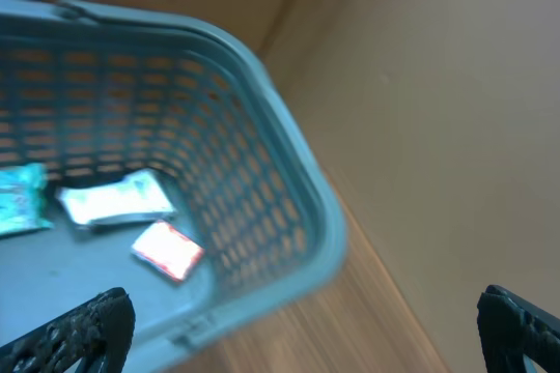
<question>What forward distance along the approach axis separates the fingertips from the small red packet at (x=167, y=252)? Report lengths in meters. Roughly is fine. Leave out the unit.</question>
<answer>0.29</answer>
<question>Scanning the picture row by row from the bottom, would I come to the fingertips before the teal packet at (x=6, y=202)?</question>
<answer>yes</answer>
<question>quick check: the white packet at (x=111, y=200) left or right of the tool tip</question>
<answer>left</answer>
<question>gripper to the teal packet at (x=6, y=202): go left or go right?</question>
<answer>left</answer>
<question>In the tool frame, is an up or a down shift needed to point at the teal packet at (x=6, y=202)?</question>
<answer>down</answer>
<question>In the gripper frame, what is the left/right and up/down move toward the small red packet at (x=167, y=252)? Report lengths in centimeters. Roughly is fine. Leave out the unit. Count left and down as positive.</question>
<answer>+18, +20</answer>
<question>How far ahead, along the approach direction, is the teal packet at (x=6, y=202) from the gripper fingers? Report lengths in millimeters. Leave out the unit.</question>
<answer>249</answer>
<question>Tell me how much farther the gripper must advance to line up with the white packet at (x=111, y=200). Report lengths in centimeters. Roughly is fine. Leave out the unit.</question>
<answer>31</answer>
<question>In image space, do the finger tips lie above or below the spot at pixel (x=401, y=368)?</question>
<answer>above</answer>
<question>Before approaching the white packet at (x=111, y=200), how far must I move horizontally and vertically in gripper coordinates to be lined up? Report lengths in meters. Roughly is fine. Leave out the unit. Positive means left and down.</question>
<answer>+0.26, +0.14</answer>
